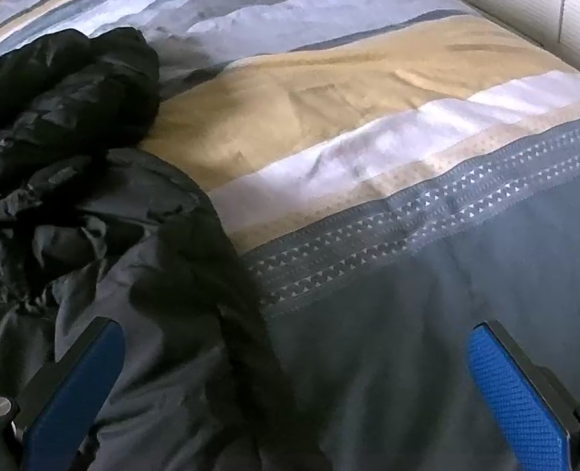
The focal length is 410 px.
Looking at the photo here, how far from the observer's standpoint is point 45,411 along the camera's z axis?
65mm

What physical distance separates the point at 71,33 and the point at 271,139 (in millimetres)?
317

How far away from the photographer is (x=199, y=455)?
0.420 ft

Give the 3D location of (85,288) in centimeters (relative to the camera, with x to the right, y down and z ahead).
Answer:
(-11.2, 3.1, 20.2)

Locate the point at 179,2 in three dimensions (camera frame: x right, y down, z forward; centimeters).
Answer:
(-20.9, -42.9, 64.5)

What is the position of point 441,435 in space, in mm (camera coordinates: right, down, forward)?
(72, 98, 169)

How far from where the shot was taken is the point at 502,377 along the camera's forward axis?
0.09m

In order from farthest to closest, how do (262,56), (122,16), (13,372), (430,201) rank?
(122,16) → (262,56) → (430,201) → (13,372)

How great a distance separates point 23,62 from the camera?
362 millimetres

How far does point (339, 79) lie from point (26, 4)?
159.8 centimetres

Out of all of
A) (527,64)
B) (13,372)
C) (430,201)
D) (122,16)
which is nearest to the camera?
(13,372)

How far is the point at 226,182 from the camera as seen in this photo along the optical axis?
0.30 meters

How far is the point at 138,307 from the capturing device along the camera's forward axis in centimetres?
16.8

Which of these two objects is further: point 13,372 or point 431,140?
point 431,140

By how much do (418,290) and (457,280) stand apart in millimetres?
24

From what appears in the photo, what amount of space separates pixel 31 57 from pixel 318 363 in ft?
1.46

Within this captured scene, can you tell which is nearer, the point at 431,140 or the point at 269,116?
the point at 431,140

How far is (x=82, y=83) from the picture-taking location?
336mm

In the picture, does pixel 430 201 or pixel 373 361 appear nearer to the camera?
pixel 373 361

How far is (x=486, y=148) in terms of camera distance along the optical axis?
0.900 feet

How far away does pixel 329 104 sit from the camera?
13.39 inches

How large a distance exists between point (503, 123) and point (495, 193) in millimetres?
77

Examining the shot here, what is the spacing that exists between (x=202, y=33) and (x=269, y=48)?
137 millimetres
